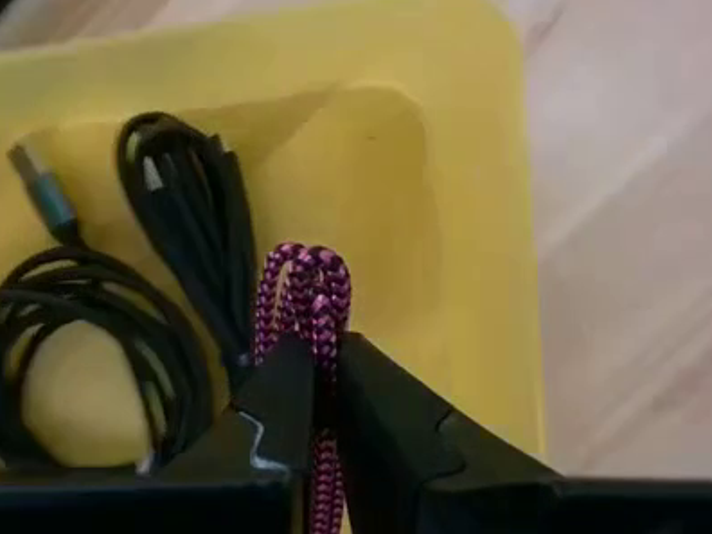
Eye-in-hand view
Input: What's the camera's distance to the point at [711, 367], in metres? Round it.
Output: 0.22
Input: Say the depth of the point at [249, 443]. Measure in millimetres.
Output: 65
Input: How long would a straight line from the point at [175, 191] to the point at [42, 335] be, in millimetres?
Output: 74
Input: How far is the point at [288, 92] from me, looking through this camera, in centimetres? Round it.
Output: 19
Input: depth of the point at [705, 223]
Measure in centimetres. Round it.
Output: 21
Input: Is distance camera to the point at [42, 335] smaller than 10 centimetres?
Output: no
